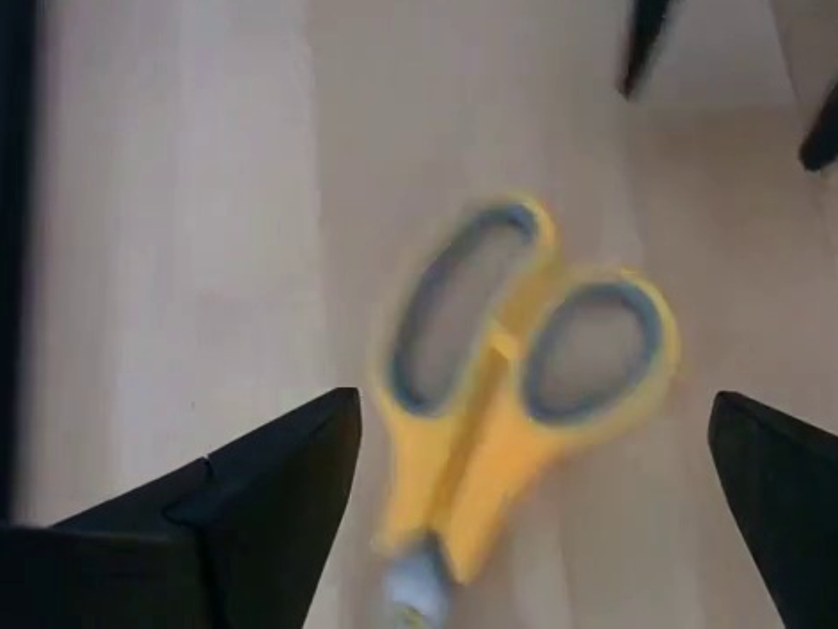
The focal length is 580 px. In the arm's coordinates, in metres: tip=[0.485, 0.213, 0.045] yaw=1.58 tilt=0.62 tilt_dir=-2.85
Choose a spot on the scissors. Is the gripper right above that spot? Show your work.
Scissors: at (482, 434)
Where the gripper would land: (553, 424)
Error right in the picture ≈ -0.018 m
Error up in the picture ≈ -0.003 m
Picture right, in the arm's axes = (cos(yaw), sin(yaw)) = (cos(1.58), sin(1.58)) = (-0.009, 1.000)
Picture up, in the arm's axes = (-sin(yaw), cos(yaw)) = (-1.000, -0.009)
Move = error right · picture right + error up · picture up = -0.018 · (-0.009, 1.000) + (-0.003) · (-1.000, -0.009) = (0.003, -0.018) m
New position = tip + move = (0.485, 0.213) + (0.003, -0.018) = (0.488, 0.195) m
Distance to move = √(0.003² + (-0.018)²) = 0.018 m
Lined up (within 0.02 m)? 0.018 < 0.02, so yes
